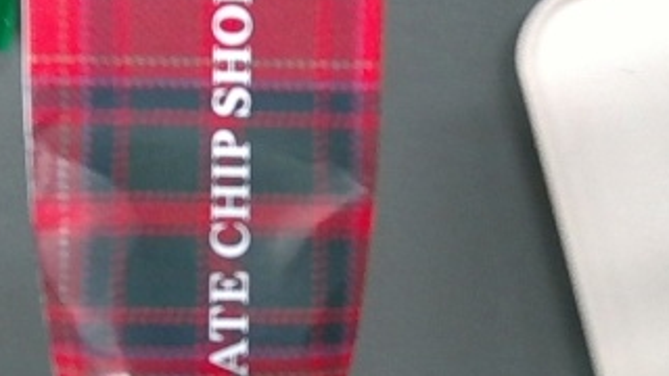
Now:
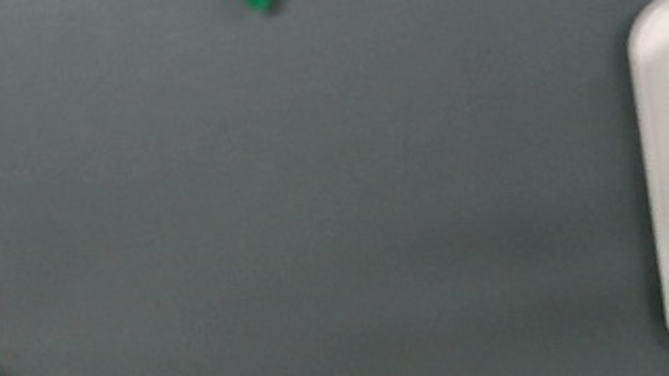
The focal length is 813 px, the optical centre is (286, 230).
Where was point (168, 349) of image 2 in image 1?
out of view
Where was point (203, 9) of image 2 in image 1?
out of view
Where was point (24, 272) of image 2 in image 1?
out of view
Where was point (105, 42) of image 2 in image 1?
out of view
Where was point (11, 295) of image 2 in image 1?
out of view
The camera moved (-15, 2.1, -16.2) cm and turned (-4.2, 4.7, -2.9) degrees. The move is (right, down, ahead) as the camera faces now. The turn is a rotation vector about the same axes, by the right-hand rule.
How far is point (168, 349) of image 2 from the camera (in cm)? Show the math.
Same point in image 1: out of view, so can't triangulate
Estimated depth ≈ 62.5 cm
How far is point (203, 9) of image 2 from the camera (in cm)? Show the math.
Same point in image 1: out of view, so can't triangulate
Estimated depth ≈ 56.4 cm
